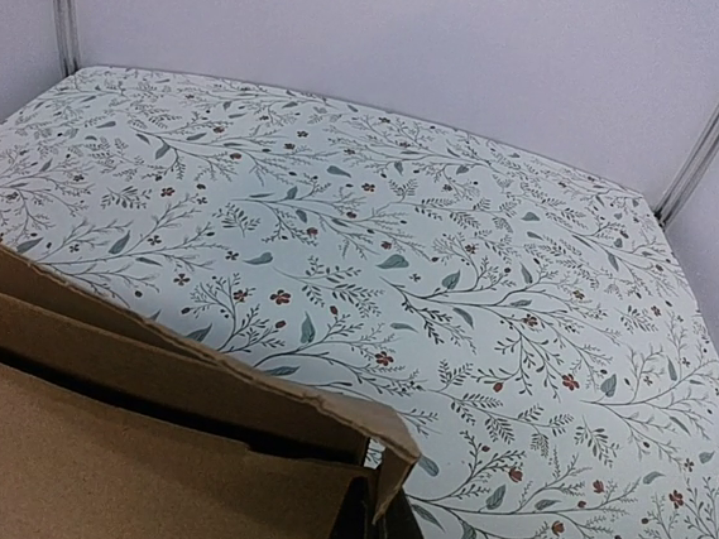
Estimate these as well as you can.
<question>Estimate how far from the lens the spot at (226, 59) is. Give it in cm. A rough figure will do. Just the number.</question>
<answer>66</answer>
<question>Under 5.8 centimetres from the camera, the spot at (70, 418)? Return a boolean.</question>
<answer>false</answer>
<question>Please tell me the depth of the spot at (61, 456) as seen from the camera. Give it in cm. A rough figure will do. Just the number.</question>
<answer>12</answer>
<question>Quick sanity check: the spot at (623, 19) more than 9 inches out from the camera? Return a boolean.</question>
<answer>true</answer>
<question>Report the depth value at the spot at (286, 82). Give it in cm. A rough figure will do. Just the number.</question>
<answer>67</answer>
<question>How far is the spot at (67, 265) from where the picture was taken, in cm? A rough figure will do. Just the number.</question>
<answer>35</answer>
